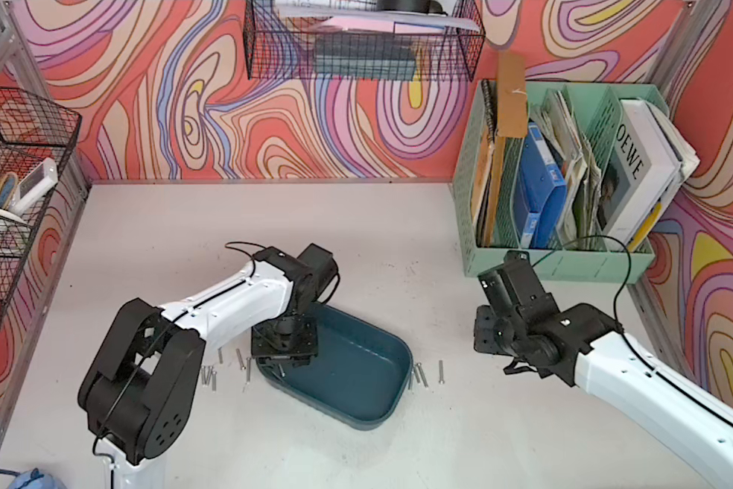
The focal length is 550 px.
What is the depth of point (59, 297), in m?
1.058
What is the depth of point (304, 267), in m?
0.694
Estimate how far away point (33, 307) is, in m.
1.069
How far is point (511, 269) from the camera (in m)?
0.650
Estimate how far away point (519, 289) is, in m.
0.646
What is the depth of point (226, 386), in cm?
92.7
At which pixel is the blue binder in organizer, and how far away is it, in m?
(541, 208), 0.955 m
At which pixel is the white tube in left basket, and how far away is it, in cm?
(34, 186), 75.5 cm
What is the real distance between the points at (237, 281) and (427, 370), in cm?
46.7
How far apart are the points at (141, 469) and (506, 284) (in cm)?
45.0
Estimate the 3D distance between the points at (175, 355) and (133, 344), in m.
0.048
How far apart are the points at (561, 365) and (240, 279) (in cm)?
36.3
